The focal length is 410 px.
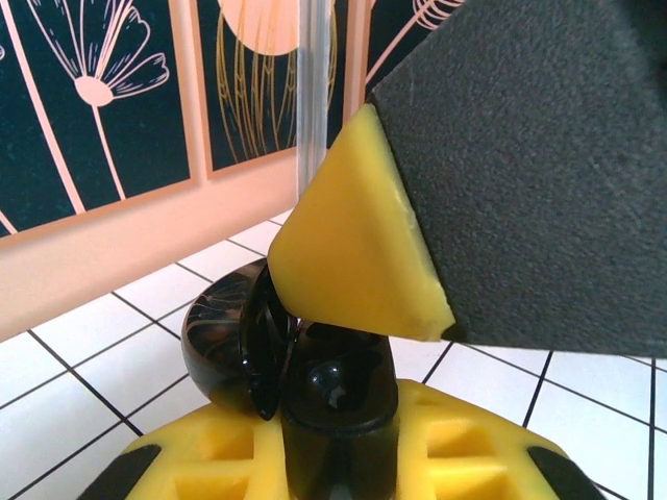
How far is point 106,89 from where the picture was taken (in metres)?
0.48

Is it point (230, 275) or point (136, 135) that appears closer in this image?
point (230, 275)

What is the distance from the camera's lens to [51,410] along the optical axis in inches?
14.95

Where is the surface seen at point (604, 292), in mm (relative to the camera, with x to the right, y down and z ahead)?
(32, 5, 48)

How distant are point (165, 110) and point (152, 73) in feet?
0.16

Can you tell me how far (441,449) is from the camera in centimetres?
6.9

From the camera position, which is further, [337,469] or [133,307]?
[133,307]

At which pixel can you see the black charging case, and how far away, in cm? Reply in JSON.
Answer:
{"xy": [224, 338], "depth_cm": 6.7}

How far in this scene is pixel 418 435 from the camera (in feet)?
0.22

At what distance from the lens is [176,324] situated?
495 millimetres

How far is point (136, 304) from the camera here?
52.3cm

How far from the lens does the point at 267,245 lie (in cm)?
67.4

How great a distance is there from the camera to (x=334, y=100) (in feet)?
2.50

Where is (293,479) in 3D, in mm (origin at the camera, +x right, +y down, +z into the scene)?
(-6, 38, 69)

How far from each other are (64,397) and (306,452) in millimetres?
428

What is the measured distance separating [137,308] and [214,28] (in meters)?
0.40

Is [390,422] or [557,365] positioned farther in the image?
[557,365]
